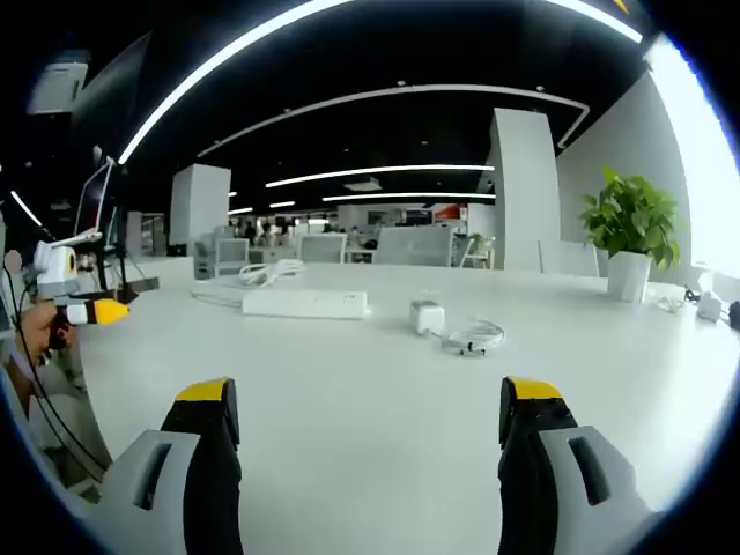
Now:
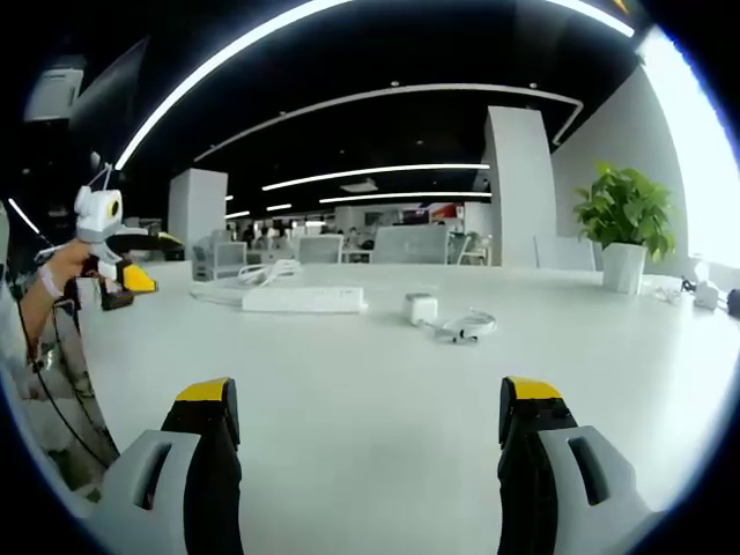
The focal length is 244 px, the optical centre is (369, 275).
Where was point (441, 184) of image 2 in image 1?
[445, 185]
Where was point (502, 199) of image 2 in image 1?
[506, 201]
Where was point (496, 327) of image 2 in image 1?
[504, 340]
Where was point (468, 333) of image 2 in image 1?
[476, 346]
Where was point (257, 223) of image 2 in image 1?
[260, 220]
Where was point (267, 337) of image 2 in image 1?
[268, 342]
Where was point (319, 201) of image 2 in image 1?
[322, 199]
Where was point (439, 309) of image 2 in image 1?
[446, 318]
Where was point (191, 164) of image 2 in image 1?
[194, 160]
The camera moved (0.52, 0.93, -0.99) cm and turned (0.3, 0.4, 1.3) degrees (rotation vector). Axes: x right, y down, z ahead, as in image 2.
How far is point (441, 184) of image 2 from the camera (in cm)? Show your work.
In image 1: (445, 185)
Lens distortion: too large to triangulate
Depth by eye ~ 472.0 cm
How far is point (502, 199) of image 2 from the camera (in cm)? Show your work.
In image 1: (506, 201)
Lens distortion: too large to triangulate
Depth by eye ~ 286.9 cm
